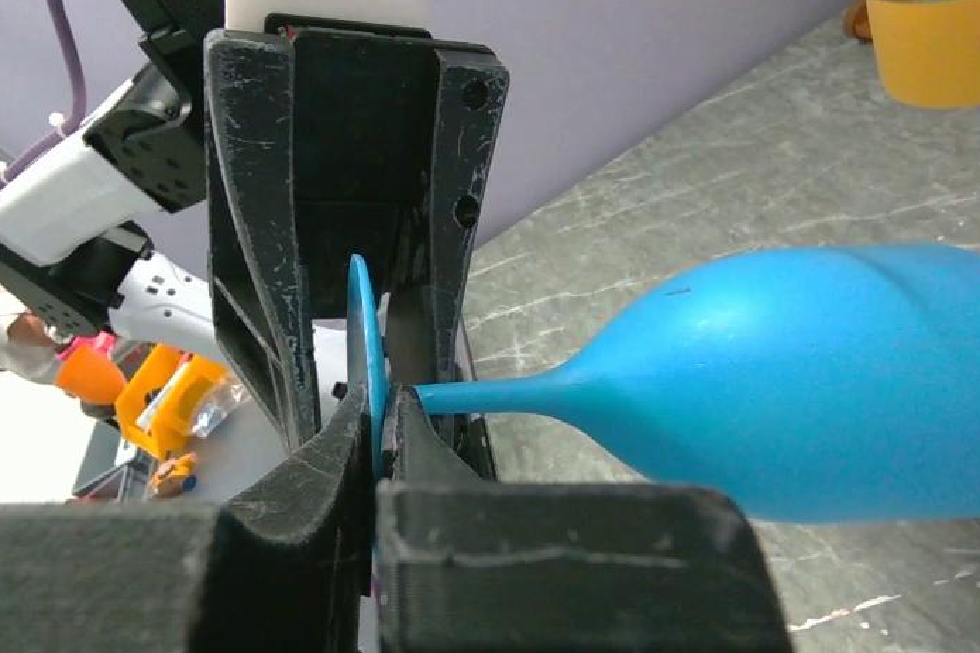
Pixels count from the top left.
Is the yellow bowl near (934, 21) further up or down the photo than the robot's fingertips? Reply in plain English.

In the photo, the yellow bowl near (934, 21) appears further up.

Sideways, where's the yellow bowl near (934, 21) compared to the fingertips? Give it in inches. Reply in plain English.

Relative to the jaws, the side-to-side position of the yellow bowl near (934, 21) is 9 in to the right.

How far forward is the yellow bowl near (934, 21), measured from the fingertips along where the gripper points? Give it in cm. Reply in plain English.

The forward distance from the fingertips along the gripper's axis to the yellow bowl near (934, 21) is 18 cm.

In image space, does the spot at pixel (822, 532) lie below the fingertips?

Yes.

